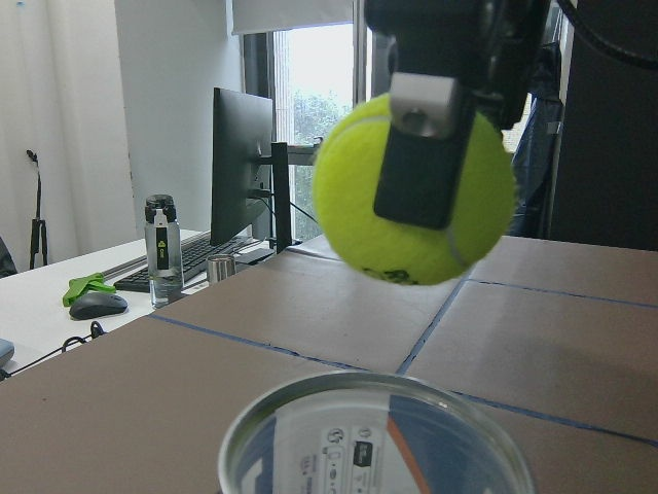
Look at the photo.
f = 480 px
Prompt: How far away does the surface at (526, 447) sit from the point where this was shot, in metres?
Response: 0.439

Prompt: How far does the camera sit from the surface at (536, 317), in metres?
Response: 0.735

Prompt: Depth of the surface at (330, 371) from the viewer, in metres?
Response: 0.575

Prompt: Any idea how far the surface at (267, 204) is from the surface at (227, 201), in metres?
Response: 0.182

